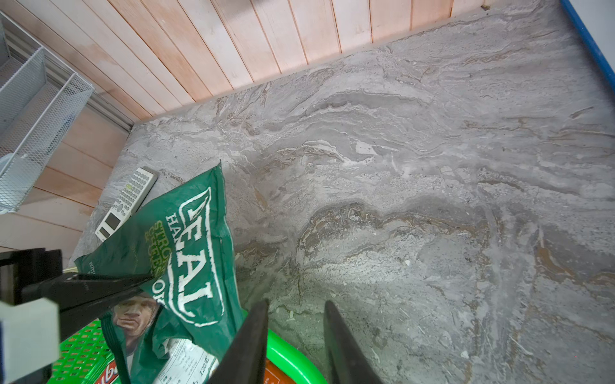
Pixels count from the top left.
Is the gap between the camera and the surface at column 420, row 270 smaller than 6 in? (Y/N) N
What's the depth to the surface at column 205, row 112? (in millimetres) roughly 562 mm
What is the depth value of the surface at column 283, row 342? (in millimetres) roughly 178 mm
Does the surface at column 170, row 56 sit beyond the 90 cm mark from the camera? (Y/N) N
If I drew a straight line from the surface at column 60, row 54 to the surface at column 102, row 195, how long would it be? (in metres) roughly 0.356 m
